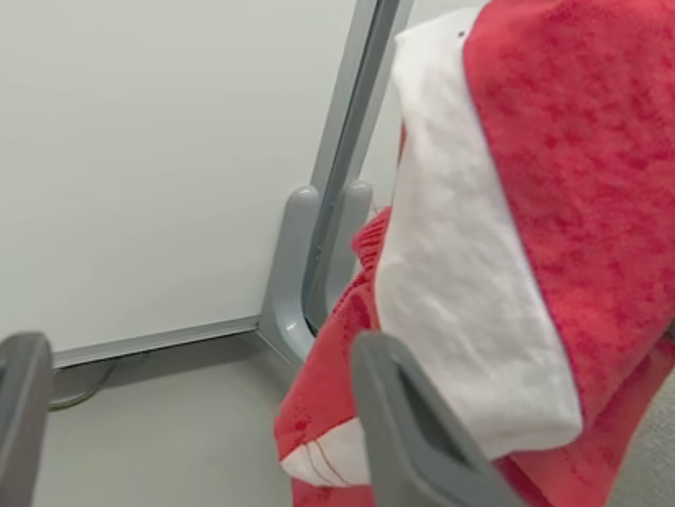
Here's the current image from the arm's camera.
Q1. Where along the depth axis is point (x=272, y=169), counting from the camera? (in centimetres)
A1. 81.6 cm

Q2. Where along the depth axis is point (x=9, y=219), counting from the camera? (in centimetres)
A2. 65.8 cm

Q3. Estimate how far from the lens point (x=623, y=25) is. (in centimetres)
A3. 15.3 cm

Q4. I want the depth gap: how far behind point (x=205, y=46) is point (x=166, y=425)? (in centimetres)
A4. 13.0 cm

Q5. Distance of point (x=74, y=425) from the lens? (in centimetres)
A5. 78.9 cm

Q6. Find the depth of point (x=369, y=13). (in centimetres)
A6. 79.5 cm

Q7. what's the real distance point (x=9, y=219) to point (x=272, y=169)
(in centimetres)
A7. 27.1 cm

